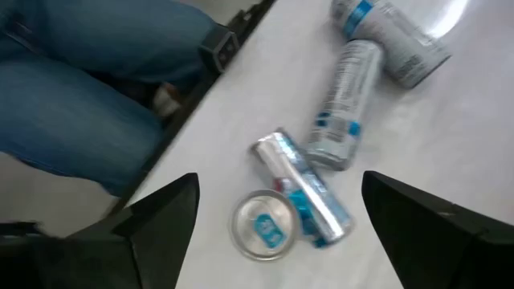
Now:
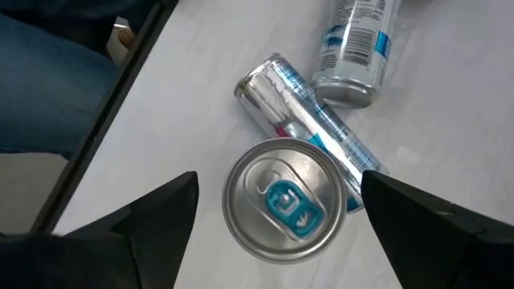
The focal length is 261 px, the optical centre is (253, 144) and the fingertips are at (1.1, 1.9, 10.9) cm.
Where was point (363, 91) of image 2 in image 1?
[338, 160]
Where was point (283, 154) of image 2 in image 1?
[268, 199]
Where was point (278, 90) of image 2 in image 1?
[278, 154]
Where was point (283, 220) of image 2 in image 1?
[262, 236]
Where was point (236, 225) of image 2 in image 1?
[235, 236]
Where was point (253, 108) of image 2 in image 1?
[260, 163]
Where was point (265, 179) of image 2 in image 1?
[255, 212]
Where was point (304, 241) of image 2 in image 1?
[273, 250]
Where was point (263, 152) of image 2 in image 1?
[256, 196]
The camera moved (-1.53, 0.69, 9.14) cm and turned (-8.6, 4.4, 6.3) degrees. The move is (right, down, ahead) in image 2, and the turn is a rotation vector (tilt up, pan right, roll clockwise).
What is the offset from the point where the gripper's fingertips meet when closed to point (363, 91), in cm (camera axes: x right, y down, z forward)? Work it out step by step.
Match in image 1: (338, 160)
Lens distortion: small
Corrected for the turn = (338, 160) rotated by (8.6, -4.4, -6.3) degrees = (316, 113)
Shift in x = 316 - 363 = -47 px
Pixels from centre = 316 - 253 = 63 px
Depth = (focal length × move right - pixels from centre × move ahead) / shift = (261 × (-1.53) - 63 × 9.14) / (-47) = (-399.33 - 575.82) / (-47) = -975.15 / (-47) = 20.7 cm
Right of the camera = (x - centre x) × depth / focal length = (363 - 253) × 20.7 / 261 = 8.7 cm
Down from the camera = (y - centre y) × depth / focal length = (91 - 144) × 20.7 / 261 = -4.2 cm
From the fingertips = (right, down, depth) - fingertips = (8.7, -4.2, 20.7) - (1.1, 1.9, 10.9) = (7.6, -6.1, 9.8) cm
Between the fingers? no
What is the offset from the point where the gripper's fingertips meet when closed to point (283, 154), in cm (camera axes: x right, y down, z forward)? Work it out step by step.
Match in image 1: (268, 199)
Lens distortion: small
Corrected for the turn = (268, 199) rotated by (8.6, -4.4, -6.3) degrees = (252, 158)
Shift in x = 252 - 283 = -31 px
Pixels from centre = 252 - 253 = -1 px
Depth = (focal length × move right - pixels from centre × move ahead) / shift = (261 × (-1.53) - (-1) × 9.14) / (-31) = (-399.33 - (-9.14)) / (-31) = -390.19 / (-31) = 12.6 cm
Right of the camera = (x - centre x) × depth / focal length = (283 - 253) × 12.6 / 261 = 1.4 cm
Down from the camera = (y - centre y) × depth / focal length = (154 - 144) × 12.6 / 261 = 0.5 cm
From the fingertips = (right, down, depth) - fingertips = (1.4, 0.5, 12.6) - (1.1, 1.9, 10.9) = (0.3, -1.4, 1.7) cm
Between the fingers? no
